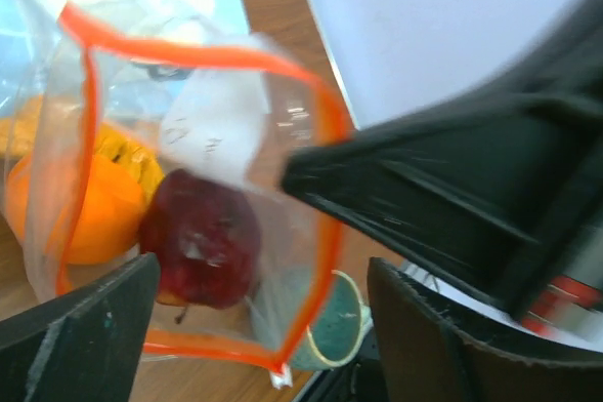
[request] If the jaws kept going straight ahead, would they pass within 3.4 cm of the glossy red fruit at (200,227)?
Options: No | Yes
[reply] No
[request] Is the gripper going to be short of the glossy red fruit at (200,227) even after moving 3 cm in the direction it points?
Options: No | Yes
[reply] Yes
